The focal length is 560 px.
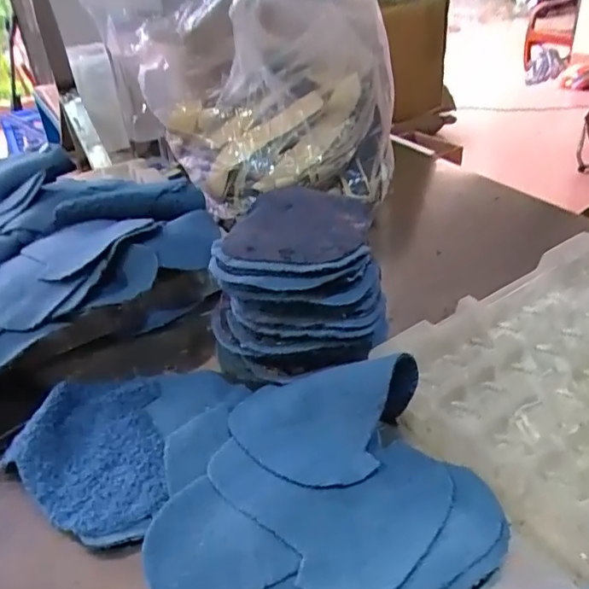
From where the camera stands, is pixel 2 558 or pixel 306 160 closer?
pixel 2 558

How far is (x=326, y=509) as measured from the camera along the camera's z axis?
13.83 inches

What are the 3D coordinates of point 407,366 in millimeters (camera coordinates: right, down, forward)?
(81, 52, 397)

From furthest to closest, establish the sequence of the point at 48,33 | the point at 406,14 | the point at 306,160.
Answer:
the point at 406,14, the point at 48,33, the point at 306,160

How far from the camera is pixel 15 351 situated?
47.4cm

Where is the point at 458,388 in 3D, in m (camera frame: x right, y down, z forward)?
(0.129, 0.074, 0.438)

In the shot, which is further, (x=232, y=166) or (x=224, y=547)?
(x=232, y=166)

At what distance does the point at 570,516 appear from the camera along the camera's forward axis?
0.327m

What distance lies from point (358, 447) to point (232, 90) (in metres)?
0.469

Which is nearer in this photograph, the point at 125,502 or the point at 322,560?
the point at 322,560

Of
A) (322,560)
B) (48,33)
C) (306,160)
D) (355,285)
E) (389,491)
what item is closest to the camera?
(322,560)

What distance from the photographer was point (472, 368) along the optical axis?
1.473 ft

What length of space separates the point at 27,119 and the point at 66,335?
164.9cm

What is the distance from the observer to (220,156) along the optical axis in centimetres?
65.9

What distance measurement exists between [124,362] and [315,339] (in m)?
0.205

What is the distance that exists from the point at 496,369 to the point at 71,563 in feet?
1.116

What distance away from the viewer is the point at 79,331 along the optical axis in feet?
1.693

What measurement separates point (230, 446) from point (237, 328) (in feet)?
0.334

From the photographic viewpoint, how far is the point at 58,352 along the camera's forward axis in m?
0.523

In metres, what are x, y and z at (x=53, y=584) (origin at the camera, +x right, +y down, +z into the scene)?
(-0.147, 0.177, 0.339)

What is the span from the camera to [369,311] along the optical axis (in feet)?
1.451

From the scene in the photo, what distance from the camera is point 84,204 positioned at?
622 millimetres

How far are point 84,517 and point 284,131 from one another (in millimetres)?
476
